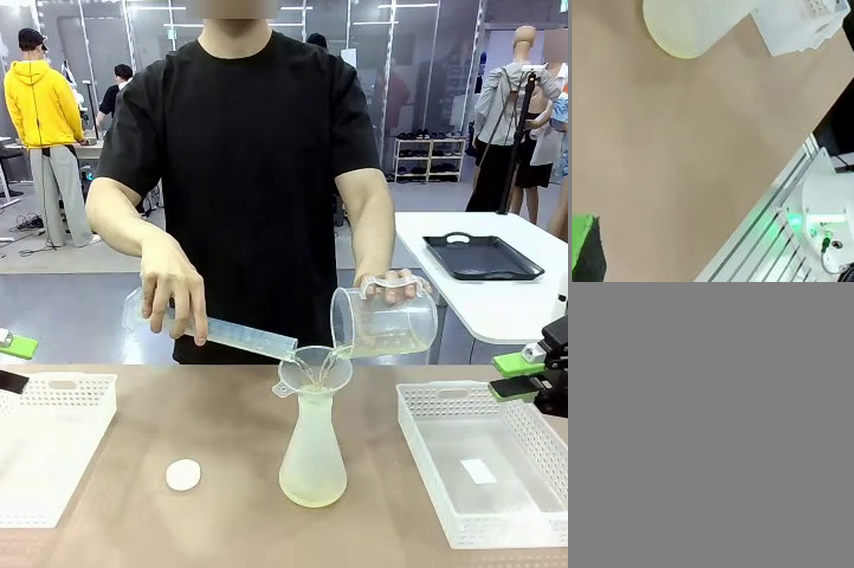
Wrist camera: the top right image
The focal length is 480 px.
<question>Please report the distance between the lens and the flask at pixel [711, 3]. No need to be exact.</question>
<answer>47 centimetres</answer>
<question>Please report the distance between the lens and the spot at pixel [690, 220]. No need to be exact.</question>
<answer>51 centimetres</answer>
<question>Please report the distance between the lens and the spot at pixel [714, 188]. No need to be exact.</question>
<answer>55 centimetres</answer>
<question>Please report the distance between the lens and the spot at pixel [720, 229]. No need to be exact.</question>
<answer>54 centimetres</answer>
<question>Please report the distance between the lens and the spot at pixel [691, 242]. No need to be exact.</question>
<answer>50 centimetres</answer>
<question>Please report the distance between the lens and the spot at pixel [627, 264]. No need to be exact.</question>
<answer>43 centimetres</answer>
